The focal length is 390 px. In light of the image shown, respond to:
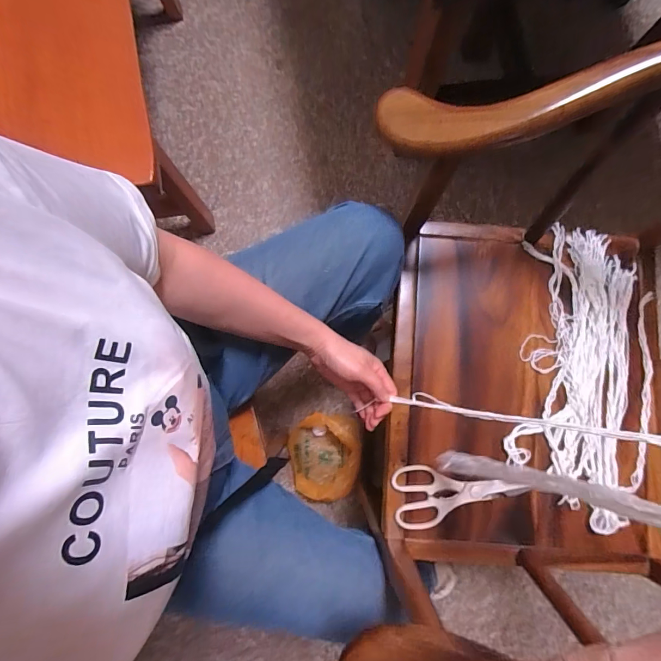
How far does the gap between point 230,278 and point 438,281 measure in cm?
36.8

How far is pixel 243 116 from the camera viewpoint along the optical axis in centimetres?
122.3

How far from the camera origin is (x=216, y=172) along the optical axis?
45.44 inches

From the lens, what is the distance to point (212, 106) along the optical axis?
1235mm

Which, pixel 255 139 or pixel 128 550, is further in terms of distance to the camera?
pixel 255 139

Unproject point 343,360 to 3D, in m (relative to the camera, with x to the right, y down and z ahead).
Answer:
(0.016, 0.037, 0.475)

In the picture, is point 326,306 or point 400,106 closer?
point 400,106

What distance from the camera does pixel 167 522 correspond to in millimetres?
245

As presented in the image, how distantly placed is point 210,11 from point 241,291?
1404 mm

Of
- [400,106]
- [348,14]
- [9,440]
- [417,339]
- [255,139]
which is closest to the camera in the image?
[9,440]

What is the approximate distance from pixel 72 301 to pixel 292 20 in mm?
1598

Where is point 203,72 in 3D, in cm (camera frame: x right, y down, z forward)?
(-41.1, -83.4, 125.6)

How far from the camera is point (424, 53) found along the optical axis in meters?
1.179

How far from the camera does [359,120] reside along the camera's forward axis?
1240 millimetres

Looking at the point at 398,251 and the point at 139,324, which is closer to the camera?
the point at 139,324

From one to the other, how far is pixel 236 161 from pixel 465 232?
2.712 ft

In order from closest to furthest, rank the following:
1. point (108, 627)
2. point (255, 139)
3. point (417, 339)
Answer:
1. point (108, 627)
2. point (417, 339)
3. point (255, 139)

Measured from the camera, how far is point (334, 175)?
1.231m

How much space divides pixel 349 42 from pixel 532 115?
1.223m

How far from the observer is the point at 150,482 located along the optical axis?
0.795 ft

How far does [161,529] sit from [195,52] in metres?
1.525

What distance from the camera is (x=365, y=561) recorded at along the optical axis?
524mm

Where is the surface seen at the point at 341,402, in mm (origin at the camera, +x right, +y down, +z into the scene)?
(29, 189, 1025)
